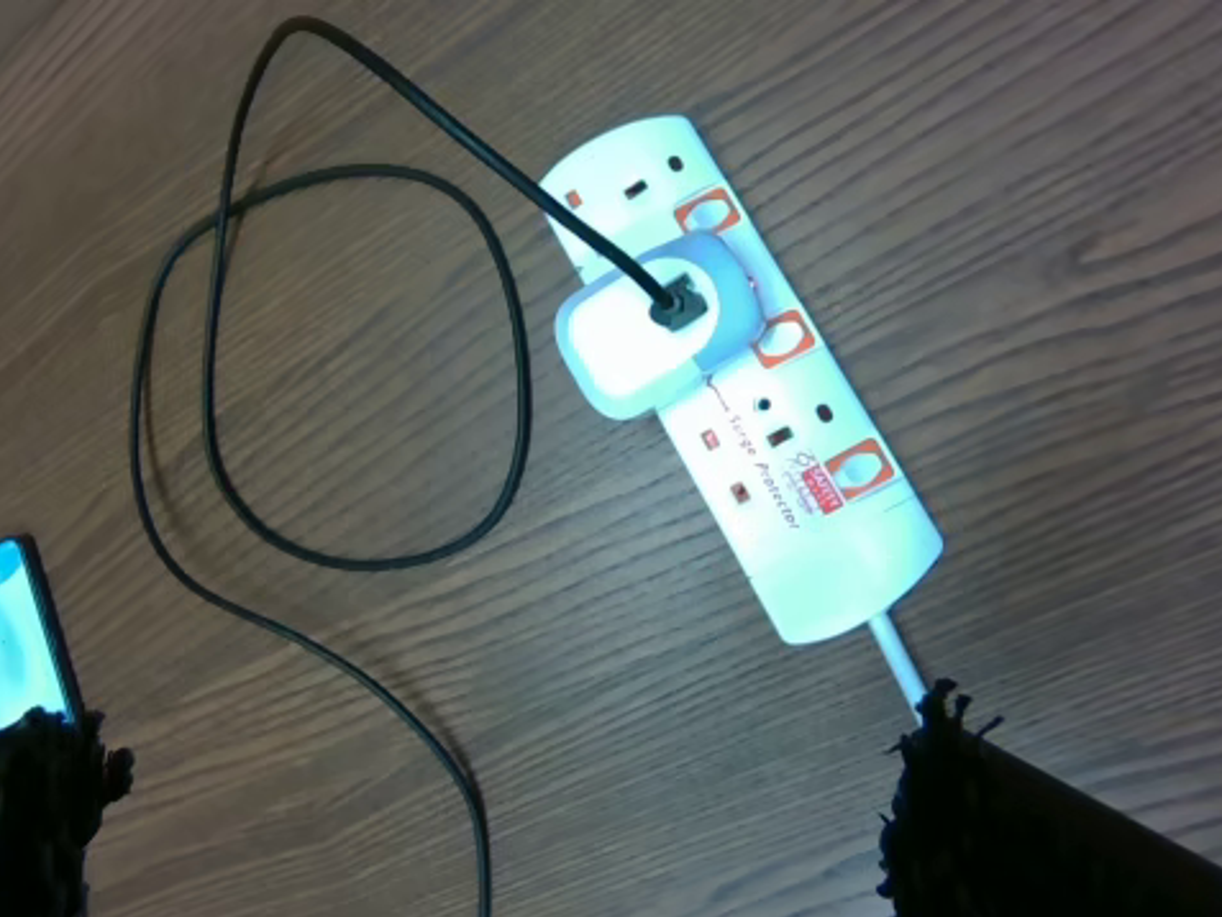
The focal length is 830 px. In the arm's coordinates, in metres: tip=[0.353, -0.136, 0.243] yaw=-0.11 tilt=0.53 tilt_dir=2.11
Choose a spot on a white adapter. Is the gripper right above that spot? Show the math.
White adapter: pixel (731, 370)
Going straight down, the gripper lands at: (718, 536)
Offset right in the image ≈ 0.006 m
Offset up in the image ≈ 0.064 m
Image right, in the arm's axes = (cos(yaw), sin(yaw)) = (cos(-0.11), sin(-0.11)) = (0.994, -0.110)
Image up, in the arm's axes = (-sin(yaw), cos(yaw)) = (0.110, 0.994)
Move = offset right * image right + offset up * image up = 0.006 * (0.994, -0.110) + 0.064 * (0.110, 0.994) = (0.013, 0.063) m
New position = tip + move = (0.353, -0.136) + (0.013, 0.063) = (0.366, -0.073) m
Distance to move = sqrt(0.013^2 + 0.063^2) = 0.064 m
Lined up (within 0.02 m)? 0.064 >= 0.02, so no
